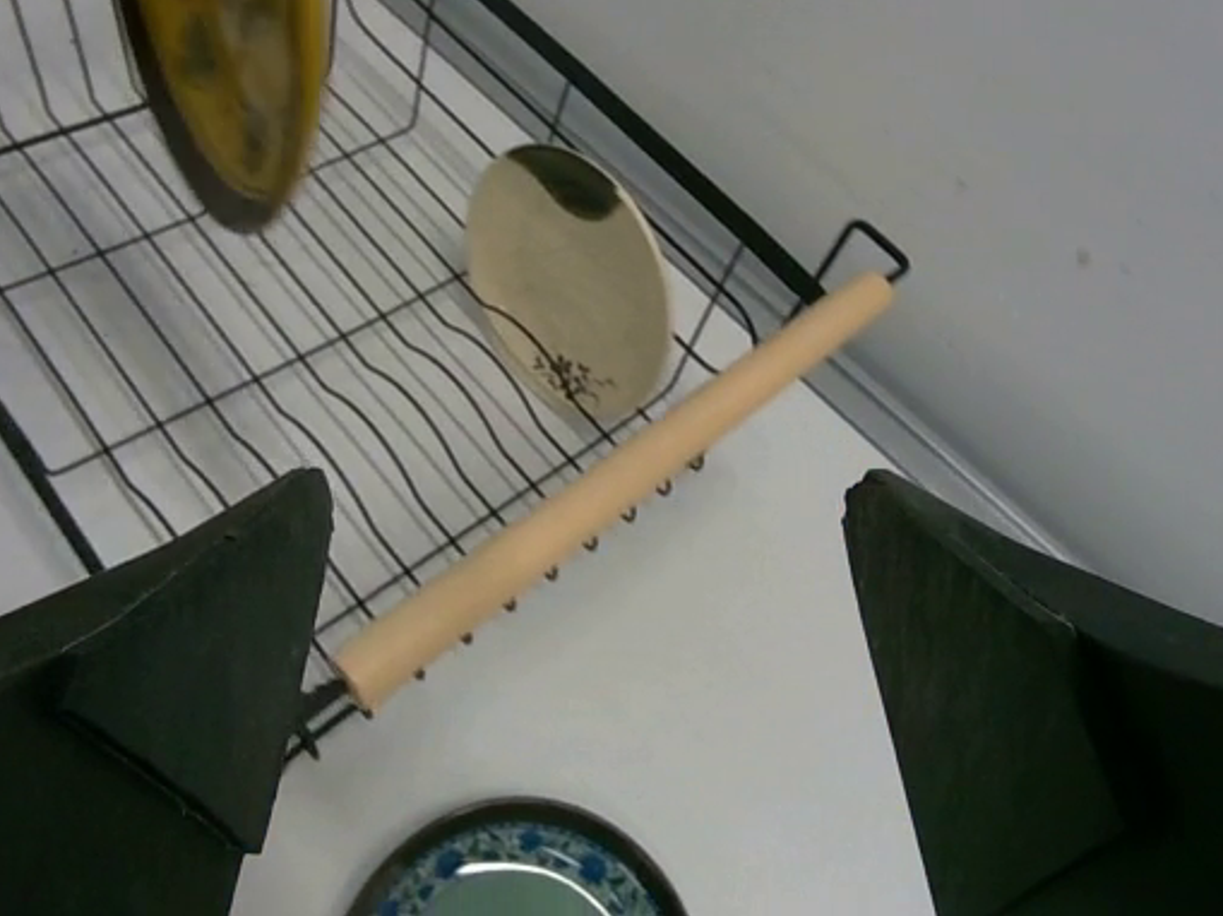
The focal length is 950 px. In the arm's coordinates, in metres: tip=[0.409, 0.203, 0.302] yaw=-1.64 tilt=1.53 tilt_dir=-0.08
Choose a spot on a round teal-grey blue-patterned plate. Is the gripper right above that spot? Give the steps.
Round teal-grey blue-patterned plate: at (527, 859)
Spot straight below the gripper: (439, 867)
Offset right in the image: about 0.038 m
Offset up in the image: about 0.006 m
Image right, in the arm's axes = (cos(yaw), sin(yaw)) = (cos(-1.64), sin(-1.64)) = (-0.069, -0.998)
Image up, in the arm's axes = (-sin(yaw), cos(yaw)) = (0.998, -0.069)
Move = offset right * image right + offset up * image up = 0.038 * (-0.069, -0.998) + 0.006 * (0.998, -0.069) = (0.003, -0.038) m
New position = tip + move = (0.409, 0.203) + (0.003, -0.038) = (0.412, 0.165) m
Length of the move = sqrt(0.003^2 + (-0.038)^2) = 0.038 m
Lined up (within 0.02 m)? 0.038 >= 0.02, so no
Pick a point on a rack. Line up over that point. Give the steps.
Rack: at (159, 361)
Spot straight below the gripper: (439, 867)
Offset right in the image: about -0.172 m
Offset up in the image: about 0.238 m
Image right, in the arm's axes = (cos(yaw), sin(yaw)) = (cos(-1.64), sin(-1.64)) = (-0.069, -0.998)
Image up, in the arm's axes = (-sin(yaw), cos(yaw)) = (0.998, -0.069)
Move = offset right * image right + offset up * image up = -0.172 * (-0.069, -0.998) + 0.238 * (0.998, -0.069) = (0.249, 0.155) m
New position = tip + move = (0.409, 0.203) + (0.249, 0.155) = (0.658, 0.358) m
Length of the move = sqrt(0.249^2 + 0.155^2) = 0.293 m
Lined up already (within 0.02 m)? 0.293 >= 0.02, so no
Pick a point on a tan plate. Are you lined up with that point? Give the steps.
Tan plate: at (570, 277)
Spot straight below the gripper: (439, 867)
Offset right in the image: about 0.039 m
Offset up in the image: about 0.273 m
Image right, in the arm's axes = (cos(yaw), sin(yaw)) = (cos(-1.64), sin(-1.64)) = (-0.069, -0.998)
Image up, in the arm's axes = (-sin(yaw), cos(yaw)) = (0.998, -0.069)
Move = offset right * image right + offset up * image up = 0.039 * (-0.069, -0.998) + 0.273 * (0.998, -0.069) = (0.270, -0.058) m
New position = tip + move = (0.409, 0.203) + (0.270, -0.058) = (0.679, 0.145) m
Length of the move = sqrt(0.270^2 + (-0.058)^2) = 0.276 m
Lined up (within 0.02 m)? 0.276 >= 0.02, so no
